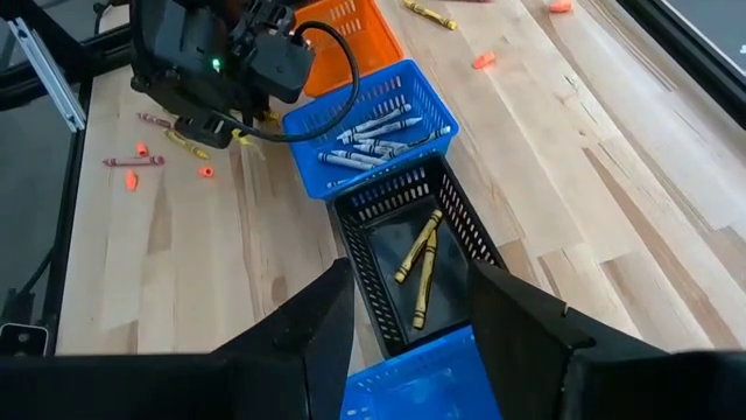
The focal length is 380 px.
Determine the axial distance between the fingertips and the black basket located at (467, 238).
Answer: 21 centimeters
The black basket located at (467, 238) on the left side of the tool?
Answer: nope
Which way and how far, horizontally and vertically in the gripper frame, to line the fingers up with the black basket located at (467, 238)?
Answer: 7 centimeters to the right; 9 centimeters down
